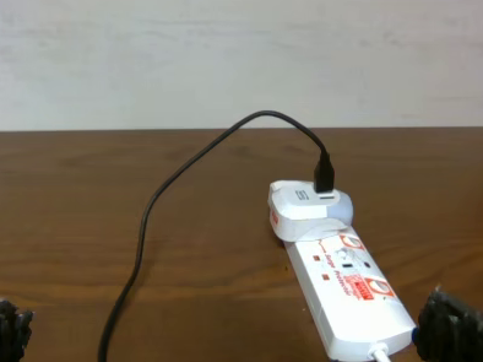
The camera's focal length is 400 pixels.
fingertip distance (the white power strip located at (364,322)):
211mm
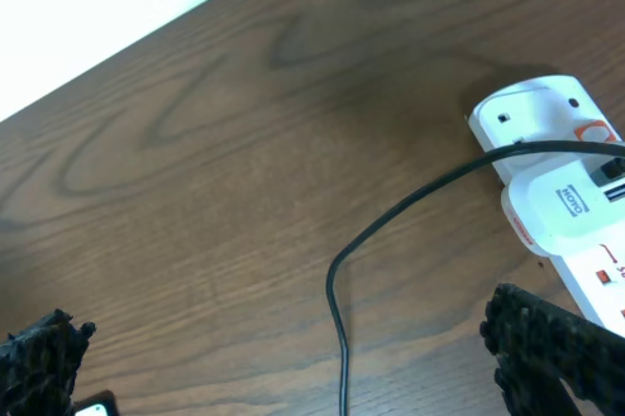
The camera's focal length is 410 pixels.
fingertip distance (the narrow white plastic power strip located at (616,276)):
236mm
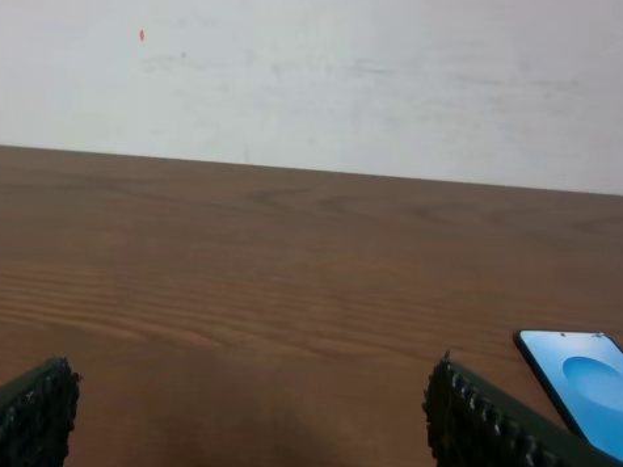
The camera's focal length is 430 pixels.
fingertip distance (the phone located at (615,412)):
315mm
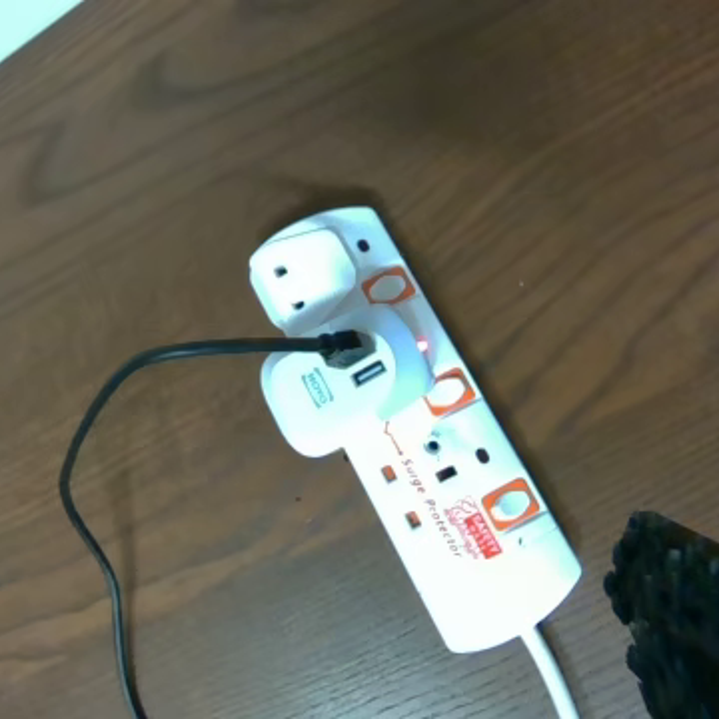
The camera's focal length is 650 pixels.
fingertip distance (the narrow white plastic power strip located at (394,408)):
177mm
